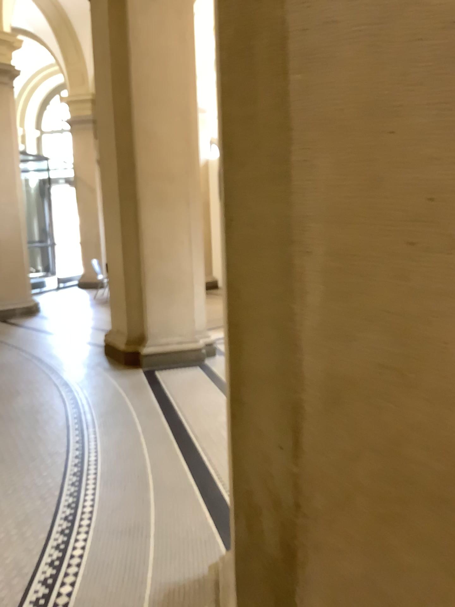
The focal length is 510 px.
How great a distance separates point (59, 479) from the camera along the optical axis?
305cm

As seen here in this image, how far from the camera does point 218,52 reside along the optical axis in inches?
45.2

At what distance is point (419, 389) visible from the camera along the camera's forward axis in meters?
0.93

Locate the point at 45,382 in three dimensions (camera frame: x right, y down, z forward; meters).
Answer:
(-1.74, 0.76, 4.86)

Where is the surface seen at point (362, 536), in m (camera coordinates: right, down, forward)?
(0.26, 0.45, 1.00)

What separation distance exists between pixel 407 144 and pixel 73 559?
2265mm

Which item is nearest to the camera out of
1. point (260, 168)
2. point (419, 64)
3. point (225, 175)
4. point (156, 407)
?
point (419, 64)

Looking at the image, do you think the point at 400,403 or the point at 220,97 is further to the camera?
the point at 220,97

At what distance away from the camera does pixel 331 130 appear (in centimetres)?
89

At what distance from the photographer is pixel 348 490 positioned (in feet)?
3.23

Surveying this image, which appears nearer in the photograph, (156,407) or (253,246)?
(253,246)

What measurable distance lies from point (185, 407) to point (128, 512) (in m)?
1.53

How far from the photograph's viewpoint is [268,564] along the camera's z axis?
127 cm

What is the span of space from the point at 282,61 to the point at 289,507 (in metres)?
1.01

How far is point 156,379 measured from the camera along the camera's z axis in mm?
4914

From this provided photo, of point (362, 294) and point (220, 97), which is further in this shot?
point (220, 97)

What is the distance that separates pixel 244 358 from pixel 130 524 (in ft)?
5.72

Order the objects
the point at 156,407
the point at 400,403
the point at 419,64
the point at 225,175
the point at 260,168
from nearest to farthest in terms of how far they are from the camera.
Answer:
the point at 419,64 → the point at 400,403 → the point at 260,168 → the point at 225,175 → the point at 156,407

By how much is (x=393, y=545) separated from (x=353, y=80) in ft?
2.82

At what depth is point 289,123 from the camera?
3.62 feet

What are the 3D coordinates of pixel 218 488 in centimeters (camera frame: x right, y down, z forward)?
(-6, 105, 287)

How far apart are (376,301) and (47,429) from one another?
11.2ft

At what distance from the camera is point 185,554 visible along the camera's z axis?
2.31 meters
